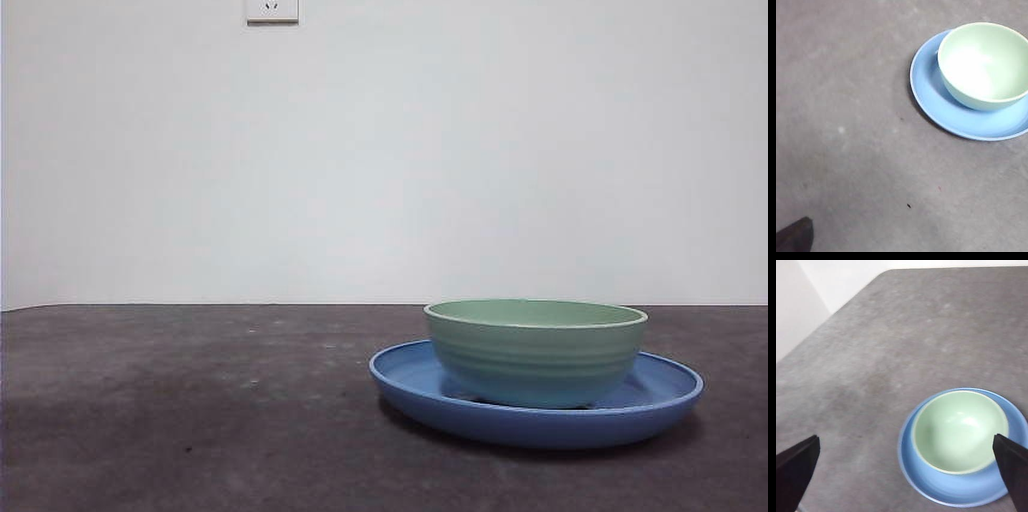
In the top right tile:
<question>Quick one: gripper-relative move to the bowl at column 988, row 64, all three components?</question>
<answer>right by 8 cm, up by 2 cm and forward by 40 cm</answer>
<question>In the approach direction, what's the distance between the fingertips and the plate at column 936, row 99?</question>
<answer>34 cm</answer>
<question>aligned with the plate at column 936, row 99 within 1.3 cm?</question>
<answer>nope</answer>
